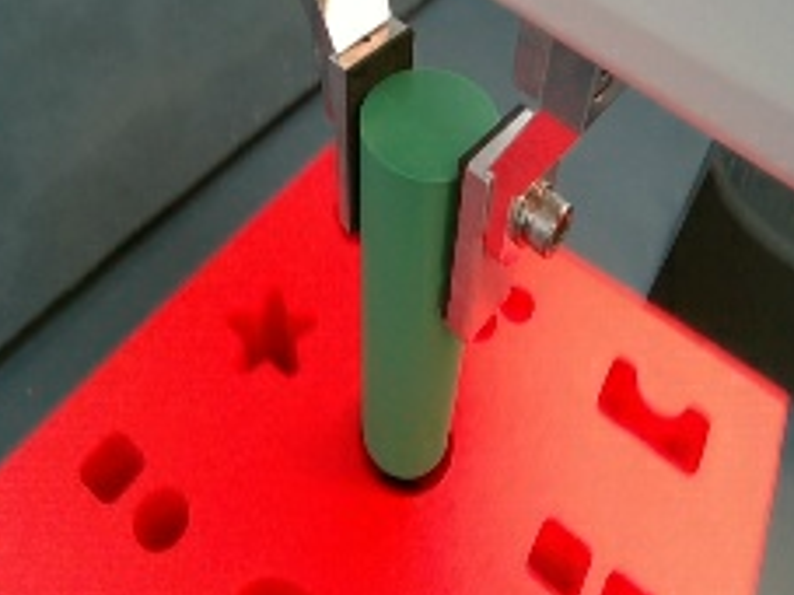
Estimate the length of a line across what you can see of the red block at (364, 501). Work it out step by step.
True size: about 25.7 cm
Opposite edges: (29, 440), (758, 574)
Size in the image = sqrt((758 - 29)^2 + (574 - 440)^2) = 741 px
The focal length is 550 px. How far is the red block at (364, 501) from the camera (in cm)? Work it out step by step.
Depth = focal length * true size / size in the image = 550 * 25.7 / 741 = 19.1 cm
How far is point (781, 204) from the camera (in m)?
0.34
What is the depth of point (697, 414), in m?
0.22
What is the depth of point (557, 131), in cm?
10.6
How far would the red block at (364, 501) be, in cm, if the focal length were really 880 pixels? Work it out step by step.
Depth = focal length * true size / size in the image = 880 * 25.7 / 741 = 30.5 cm
